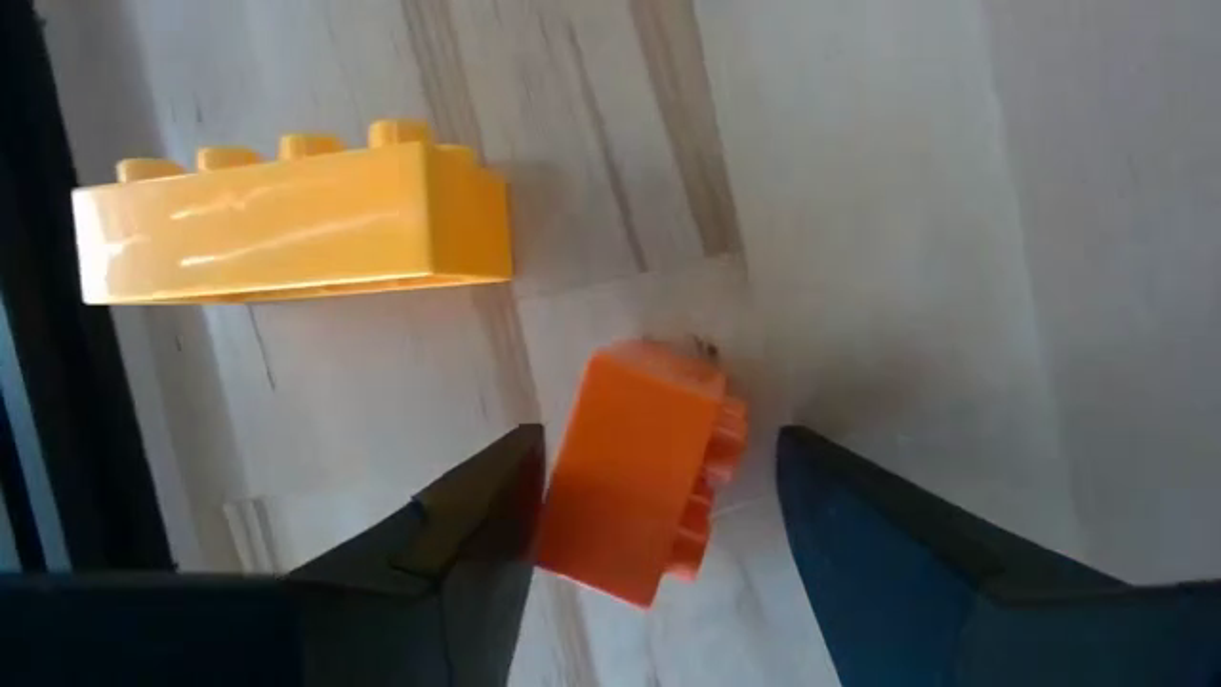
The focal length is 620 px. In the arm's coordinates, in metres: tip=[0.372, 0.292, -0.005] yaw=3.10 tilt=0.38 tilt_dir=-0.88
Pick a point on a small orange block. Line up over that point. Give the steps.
Small orange block: pixel (655, 437)
Going straight down, the gripper lands at: (672, 457)
Offset right in the image ≈ 0.002 m
Offset up in the image ≈ 0.008 m
Image right, in the arm's axes = (cos(yaw), sin(yaw)) = (cos(3.10), sin(3.10)) = (-0.999, 0.042)
Image up, in the arm's axes = (-sin(yaw), cos(yaw)) = (-0.042, -0.999)
Move = offset right × image right + offset up × image up = 0.002 × (-0.999, 0.042) + 0.008 × (-0.042, -0.999) = (-0.002, -0.008) m
Goal = tip + move = (0.372, 0.292) + (-0.002, -0.008) = (0.370, 0.284) m
Length of the move = √((-0.002)² + (-0.008)²) = 0.008 m
Already lined up (within 0.02 m)? 0.008 < 0.02, so yes
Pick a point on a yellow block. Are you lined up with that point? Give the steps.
Yellow block: pixel (332, 220)
Going straight down, the gripper lands at: (672, 457)
Offset right in the image ≈ -0.045 m
Offset up in the image ≈ 0.039 m
Image right, in the arm's axes = (cos(yaw), sin(yaw)) = (cos(3.10), sin(3.10)) = (-0.999, 0.042)
Image up, in the arm's axes = (-sin(yaw), cos(yaw)) = (-0.042, -0.999)
Move = offset right × image right + offset up × image up = -0.045 × (-0.999, 0.042) + 0.039 × (-0.042, -0.999) = (0.043, -0.041) m
Goal = tip + move = (0.372, 0.292) + (0.043, -0.041) = (0.415, 0.251) m
Length of the move = √(0.043² + (-0.041)²) = 0.059 m
Lined up (within 0.02 m)? 0.059 ≥ 0.02, so no
